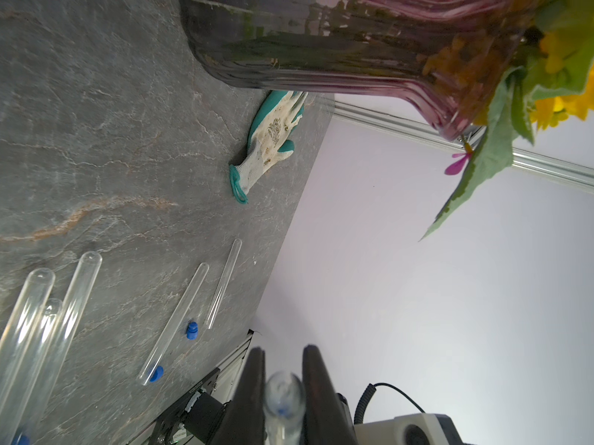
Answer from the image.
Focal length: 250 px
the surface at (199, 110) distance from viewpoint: 234 mm
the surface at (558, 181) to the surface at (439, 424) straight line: 798 mm
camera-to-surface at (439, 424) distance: 186 mm
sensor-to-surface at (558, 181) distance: 697 mm
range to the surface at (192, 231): 291 mm
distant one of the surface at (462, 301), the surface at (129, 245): The surface at (462, 301)
